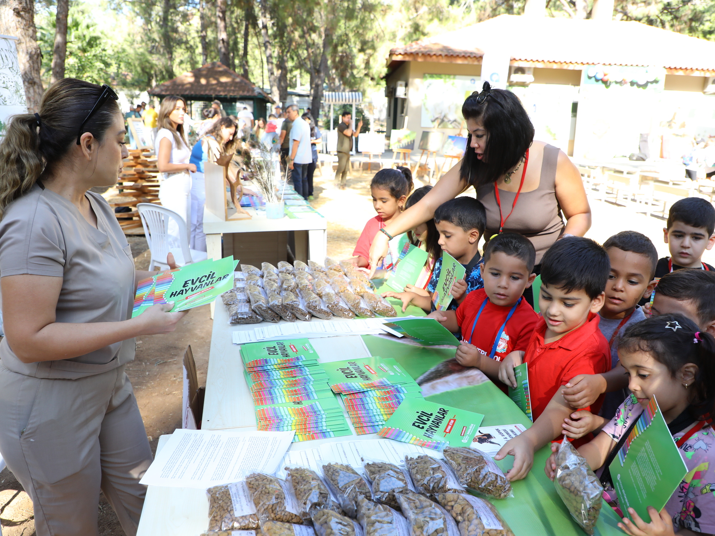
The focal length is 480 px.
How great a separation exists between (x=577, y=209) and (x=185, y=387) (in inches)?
81.2

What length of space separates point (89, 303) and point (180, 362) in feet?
8.95

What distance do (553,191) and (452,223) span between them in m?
0.54

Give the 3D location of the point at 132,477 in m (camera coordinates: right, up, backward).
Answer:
(-0.82, -0.76, -1.72)

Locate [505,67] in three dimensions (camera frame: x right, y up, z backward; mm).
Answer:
(2176, 2962, -7106)

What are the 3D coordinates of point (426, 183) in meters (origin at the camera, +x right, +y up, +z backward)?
(1.95, 2.39, -13.62)

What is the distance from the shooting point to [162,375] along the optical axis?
3751mm

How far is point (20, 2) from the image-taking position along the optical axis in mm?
5752

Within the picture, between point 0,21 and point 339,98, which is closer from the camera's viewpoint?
point 0,21

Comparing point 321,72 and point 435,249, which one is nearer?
point 435,249

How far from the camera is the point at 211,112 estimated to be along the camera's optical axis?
997 cm

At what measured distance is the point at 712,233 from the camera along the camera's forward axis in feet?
7.70

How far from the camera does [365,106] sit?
117 ft

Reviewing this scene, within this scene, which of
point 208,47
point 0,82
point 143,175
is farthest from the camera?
point 208,47

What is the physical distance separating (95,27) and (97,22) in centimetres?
929

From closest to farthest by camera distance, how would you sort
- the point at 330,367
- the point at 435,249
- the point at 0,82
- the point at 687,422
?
the point at 687,422
the point at 330,367
the point at 435,249
the point at 0,82

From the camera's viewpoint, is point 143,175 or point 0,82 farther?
point 143,175

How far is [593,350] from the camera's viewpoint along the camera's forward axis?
1.59 meters

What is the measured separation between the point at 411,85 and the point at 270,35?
14.1 m

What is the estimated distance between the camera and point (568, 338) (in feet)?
5.32

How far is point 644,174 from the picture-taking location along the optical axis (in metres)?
10.7

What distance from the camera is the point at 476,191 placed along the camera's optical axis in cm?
257

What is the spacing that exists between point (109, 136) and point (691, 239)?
2503 mm
